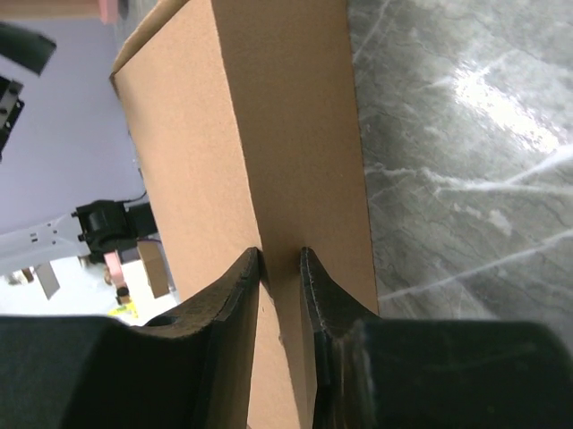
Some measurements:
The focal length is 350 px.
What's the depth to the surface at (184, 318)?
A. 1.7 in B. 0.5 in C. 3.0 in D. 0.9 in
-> C. 3.0 in
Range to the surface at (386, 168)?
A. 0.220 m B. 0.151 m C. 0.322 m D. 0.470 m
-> B. 0.151 m
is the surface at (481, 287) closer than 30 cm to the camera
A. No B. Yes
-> B. Yes
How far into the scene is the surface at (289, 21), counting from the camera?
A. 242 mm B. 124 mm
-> B. 124 mm
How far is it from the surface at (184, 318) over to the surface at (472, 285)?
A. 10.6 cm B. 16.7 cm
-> A. 10.6 cm
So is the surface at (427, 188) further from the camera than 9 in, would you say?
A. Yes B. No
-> B. No
